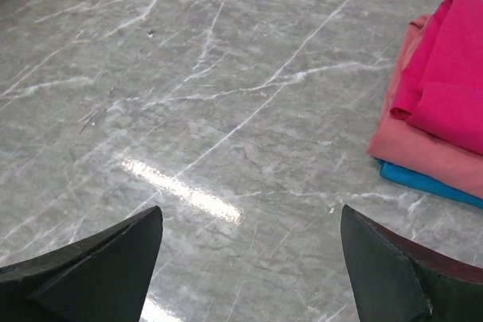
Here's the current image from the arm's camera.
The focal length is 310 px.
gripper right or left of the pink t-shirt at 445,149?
left
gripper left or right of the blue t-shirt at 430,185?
left
